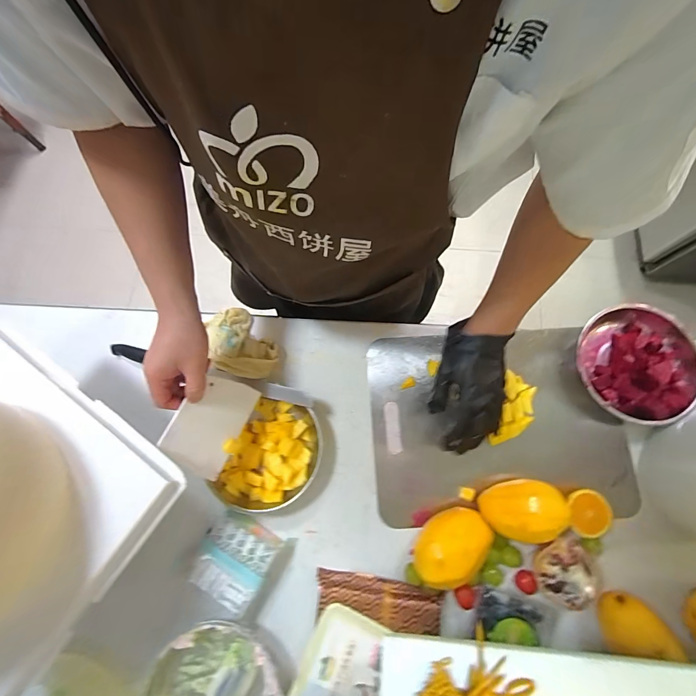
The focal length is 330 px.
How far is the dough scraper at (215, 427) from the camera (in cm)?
46.1
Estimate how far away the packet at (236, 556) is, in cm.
48.4
